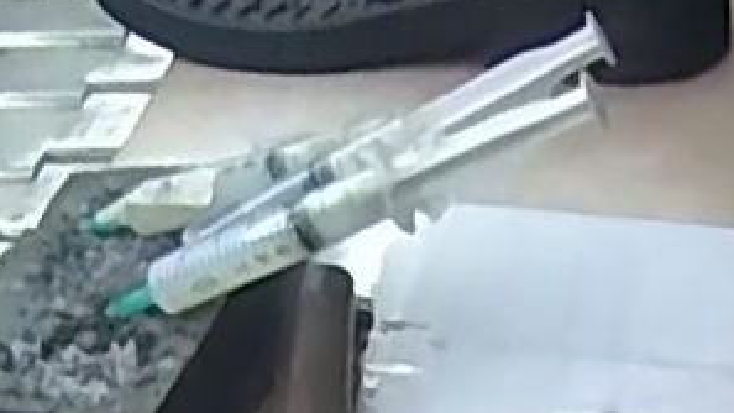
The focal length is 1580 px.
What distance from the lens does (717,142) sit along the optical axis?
1.935 feet

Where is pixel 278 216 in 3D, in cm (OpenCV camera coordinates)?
(-2.5, 0.3, 44.3)

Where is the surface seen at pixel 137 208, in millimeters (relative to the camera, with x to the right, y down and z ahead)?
(-73, 1, 502)

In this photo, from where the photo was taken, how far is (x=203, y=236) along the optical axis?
462 mm

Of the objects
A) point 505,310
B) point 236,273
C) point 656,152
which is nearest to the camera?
point 236,273

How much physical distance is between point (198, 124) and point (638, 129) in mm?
183

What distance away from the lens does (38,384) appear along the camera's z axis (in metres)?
0.450

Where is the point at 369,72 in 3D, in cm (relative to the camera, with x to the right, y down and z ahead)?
(0.1, -5.4, 64.2)

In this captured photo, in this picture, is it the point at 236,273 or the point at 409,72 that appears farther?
the point at 409,72

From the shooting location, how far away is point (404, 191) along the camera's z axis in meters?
0.432

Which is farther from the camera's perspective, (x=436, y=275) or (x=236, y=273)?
(x=436, y=275)

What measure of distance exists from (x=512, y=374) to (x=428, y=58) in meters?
0.198

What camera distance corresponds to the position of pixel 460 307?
49.8 centimetres

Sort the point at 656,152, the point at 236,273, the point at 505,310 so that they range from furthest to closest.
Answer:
the point at 656,152
the point at 505,310
the point at 236,273

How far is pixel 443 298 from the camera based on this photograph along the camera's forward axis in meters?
0.501

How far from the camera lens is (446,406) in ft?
1.542

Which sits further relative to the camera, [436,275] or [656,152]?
[656,152]

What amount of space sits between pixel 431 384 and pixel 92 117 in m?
0.326

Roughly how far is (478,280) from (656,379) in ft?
0.224

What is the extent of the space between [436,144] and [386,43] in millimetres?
212

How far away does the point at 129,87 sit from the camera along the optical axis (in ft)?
2.515

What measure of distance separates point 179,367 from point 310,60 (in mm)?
233

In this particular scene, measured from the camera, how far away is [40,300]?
480mm
